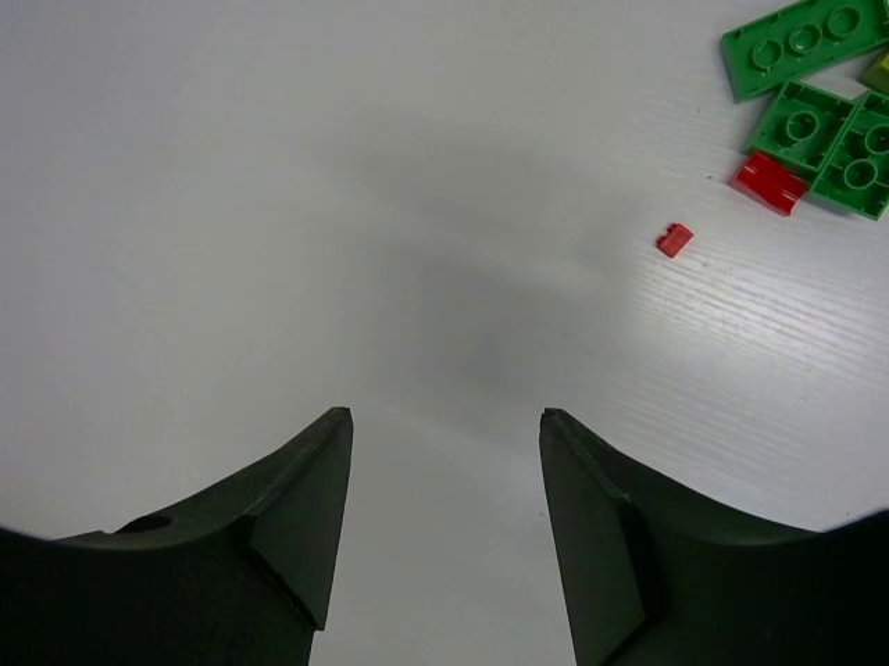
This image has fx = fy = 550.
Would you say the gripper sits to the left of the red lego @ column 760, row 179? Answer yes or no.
Yes.
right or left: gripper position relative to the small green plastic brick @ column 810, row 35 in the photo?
Left.
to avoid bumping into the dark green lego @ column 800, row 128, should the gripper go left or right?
Left.
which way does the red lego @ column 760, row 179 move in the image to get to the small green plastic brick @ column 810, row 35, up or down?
Up.
